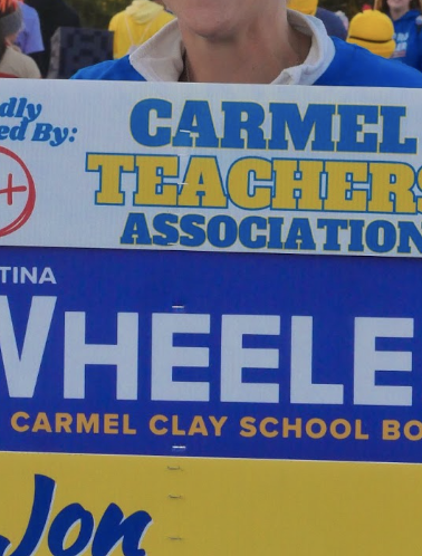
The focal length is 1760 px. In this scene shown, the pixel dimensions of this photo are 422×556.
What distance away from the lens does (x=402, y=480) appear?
203 cm

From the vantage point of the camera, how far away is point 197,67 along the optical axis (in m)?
2.65

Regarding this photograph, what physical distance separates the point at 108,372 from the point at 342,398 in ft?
0.89

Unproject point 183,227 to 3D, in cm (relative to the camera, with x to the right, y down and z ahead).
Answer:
(-3, -6, 203)

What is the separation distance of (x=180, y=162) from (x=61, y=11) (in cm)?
1106

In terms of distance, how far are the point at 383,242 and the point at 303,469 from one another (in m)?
0.28

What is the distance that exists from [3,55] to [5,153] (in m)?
6.58

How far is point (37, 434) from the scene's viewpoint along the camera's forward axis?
2044 millimetres

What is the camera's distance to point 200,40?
260 centimetres

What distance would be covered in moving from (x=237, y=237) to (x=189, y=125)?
0.14 m

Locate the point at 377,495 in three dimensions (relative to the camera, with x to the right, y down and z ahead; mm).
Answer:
(192, 250, 2033)

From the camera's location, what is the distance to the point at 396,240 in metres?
2.02

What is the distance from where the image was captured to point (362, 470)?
2.03 metres

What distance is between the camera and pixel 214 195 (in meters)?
2.02

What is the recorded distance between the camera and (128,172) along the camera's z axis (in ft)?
6.66

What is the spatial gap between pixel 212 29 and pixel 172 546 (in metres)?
0.85

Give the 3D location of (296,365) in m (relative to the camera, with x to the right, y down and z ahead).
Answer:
(0.10, 0.10, 2.03)

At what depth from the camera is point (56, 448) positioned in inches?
80.5
